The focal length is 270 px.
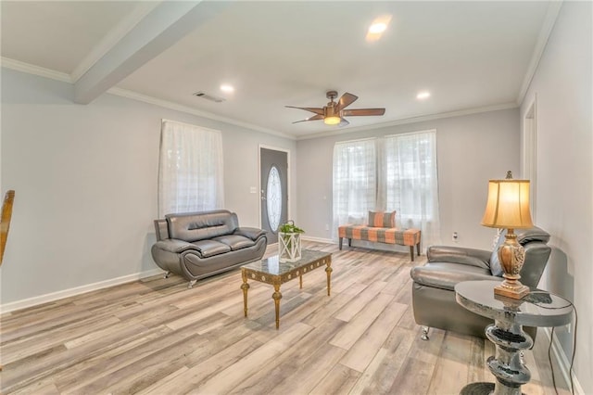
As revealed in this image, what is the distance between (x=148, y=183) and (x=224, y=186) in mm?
1412

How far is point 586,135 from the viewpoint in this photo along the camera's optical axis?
1.61 metres

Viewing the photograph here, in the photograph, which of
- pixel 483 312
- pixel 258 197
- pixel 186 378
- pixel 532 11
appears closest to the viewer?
pixel 483 312

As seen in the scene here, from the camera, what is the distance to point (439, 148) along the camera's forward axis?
16.8 ft

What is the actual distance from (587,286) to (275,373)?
1.98m

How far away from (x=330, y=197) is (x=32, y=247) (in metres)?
5.15

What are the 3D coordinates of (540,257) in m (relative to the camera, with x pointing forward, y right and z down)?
(1.86, 1.67, 0.41)

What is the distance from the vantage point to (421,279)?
2264 millimetres

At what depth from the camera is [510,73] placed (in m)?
3.34

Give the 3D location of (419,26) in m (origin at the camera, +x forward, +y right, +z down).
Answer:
(2.34, 1.05, -1.47)

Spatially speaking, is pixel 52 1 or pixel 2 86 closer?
pixel 52 1

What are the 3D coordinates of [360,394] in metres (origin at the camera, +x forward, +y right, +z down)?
(1.68, 0.40, 1.22)

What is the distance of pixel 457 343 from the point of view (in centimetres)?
222

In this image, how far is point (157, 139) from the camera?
418 cm

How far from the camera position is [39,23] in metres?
2.34

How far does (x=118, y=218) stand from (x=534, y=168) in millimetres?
5642

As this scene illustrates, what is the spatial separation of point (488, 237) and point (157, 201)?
552cm

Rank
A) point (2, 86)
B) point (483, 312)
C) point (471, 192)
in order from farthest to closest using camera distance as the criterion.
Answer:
1. point (471, 192)
2. point (2, 86)
3. point (483, 312)

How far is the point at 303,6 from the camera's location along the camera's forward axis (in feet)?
6.85

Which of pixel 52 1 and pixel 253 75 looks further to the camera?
pixel 253 75

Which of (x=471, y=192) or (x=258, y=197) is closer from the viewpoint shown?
(x=471, y=192)

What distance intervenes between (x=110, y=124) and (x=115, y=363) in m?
3.02

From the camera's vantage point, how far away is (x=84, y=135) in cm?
345
